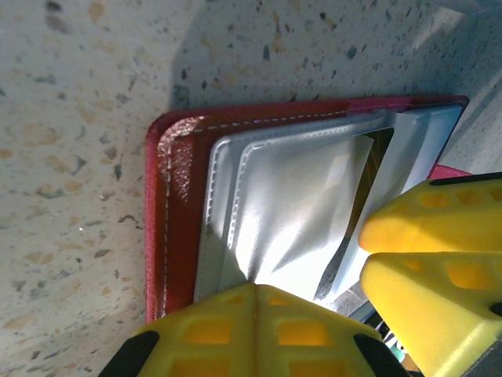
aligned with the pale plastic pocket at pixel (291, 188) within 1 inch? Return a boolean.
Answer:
false
